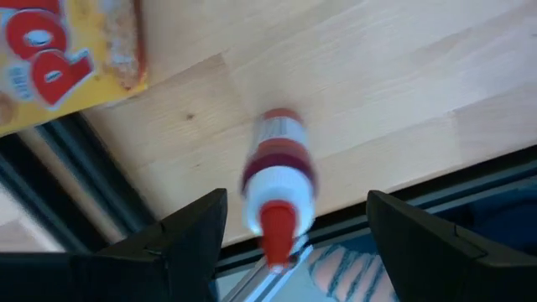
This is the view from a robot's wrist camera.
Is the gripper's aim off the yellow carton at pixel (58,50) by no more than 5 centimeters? no
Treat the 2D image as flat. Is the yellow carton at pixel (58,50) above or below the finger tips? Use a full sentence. The yellow carton at pixel (58,50) appears above the finger tips in the 2D image.
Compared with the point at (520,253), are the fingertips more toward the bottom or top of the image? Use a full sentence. The fingertips are nearer the top of the image than the point at (520,253).
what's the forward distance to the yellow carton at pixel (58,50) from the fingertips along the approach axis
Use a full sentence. The axial distance from the jaws to the yellow carton at pixel (58,50) is 1.6 centimeters.
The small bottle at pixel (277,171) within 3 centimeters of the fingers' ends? yes
